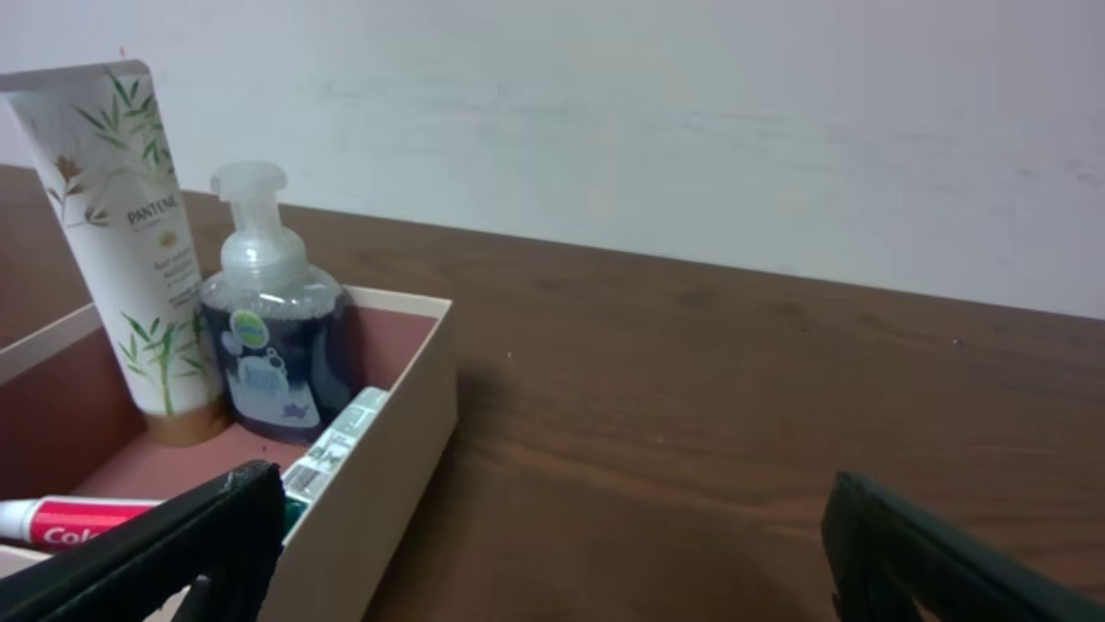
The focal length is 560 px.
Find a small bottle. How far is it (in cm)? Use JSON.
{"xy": [273, 301], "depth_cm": 29.0}
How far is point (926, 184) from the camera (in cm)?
51.3
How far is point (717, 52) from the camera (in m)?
0.504
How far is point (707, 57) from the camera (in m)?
0.508
